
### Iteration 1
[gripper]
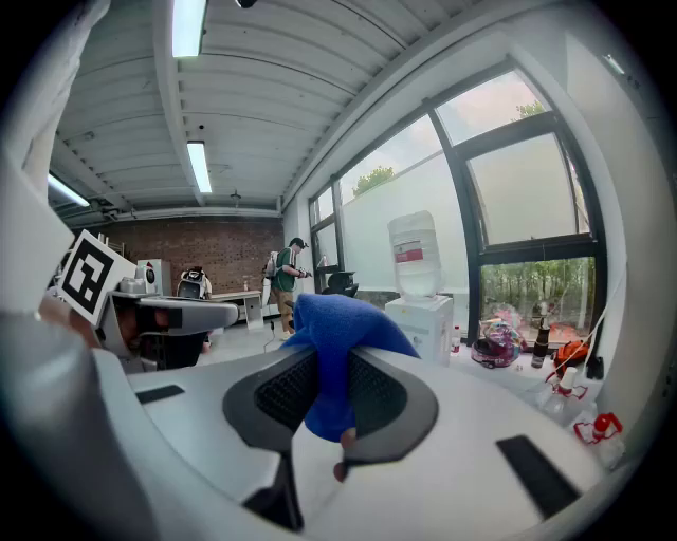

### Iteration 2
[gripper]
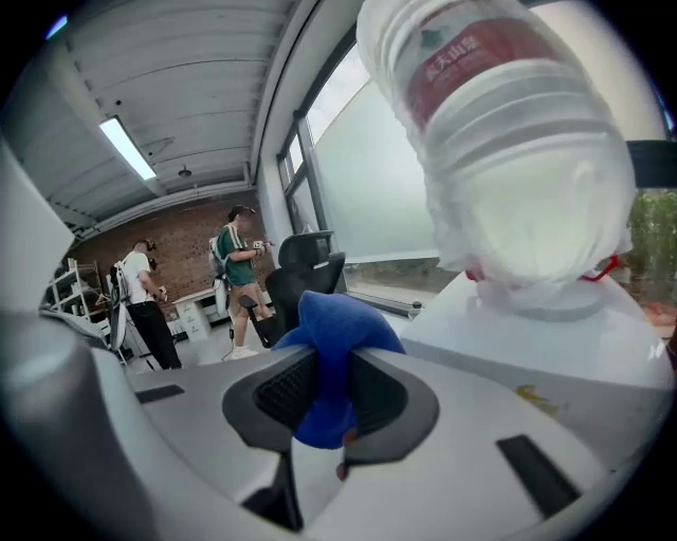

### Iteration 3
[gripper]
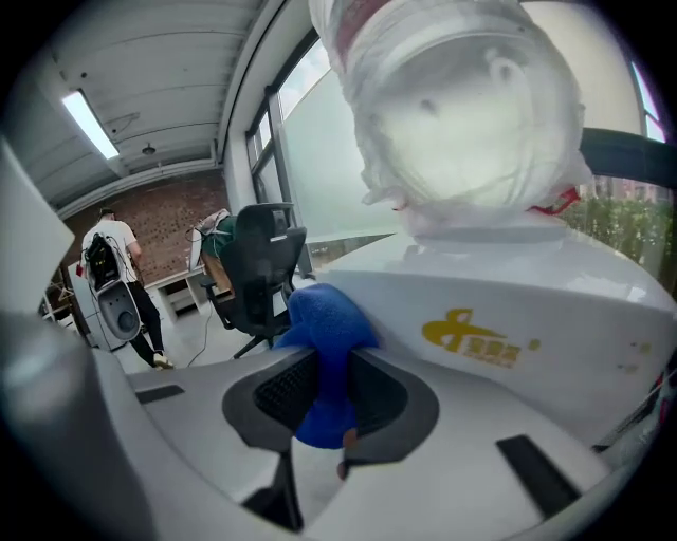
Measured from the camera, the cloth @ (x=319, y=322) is 0.3 feet away.
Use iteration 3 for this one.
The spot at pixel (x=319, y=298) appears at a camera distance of 0.4 feet.
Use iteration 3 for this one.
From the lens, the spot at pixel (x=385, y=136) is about 0.4 feet away.
